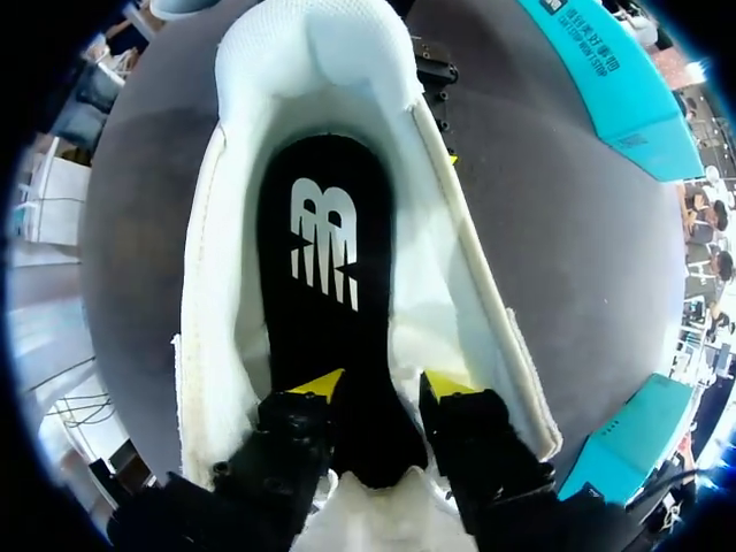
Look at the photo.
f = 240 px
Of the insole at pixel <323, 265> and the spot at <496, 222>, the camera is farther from the spot at <496, 222>.
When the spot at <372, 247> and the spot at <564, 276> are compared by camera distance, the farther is the spot at <564, 276>.
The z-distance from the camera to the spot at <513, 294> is 0.163 m.
